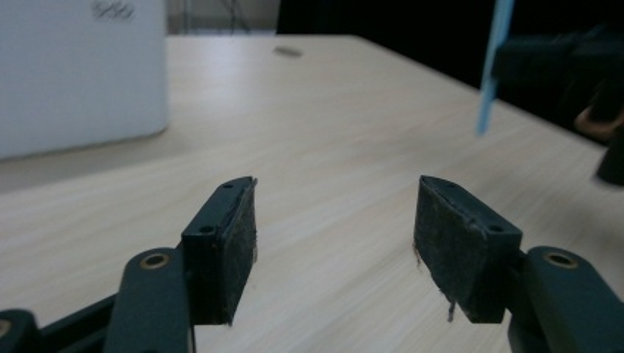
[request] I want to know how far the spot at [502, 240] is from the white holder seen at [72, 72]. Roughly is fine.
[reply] 24 cm.
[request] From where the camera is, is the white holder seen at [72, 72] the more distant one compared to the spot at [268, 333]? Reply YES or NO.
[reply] YES.
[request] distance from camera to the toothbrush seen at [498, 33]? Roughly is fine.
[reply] 21 cm.
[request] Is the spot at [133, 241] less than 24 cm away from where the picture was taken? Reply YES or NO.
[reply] YES.
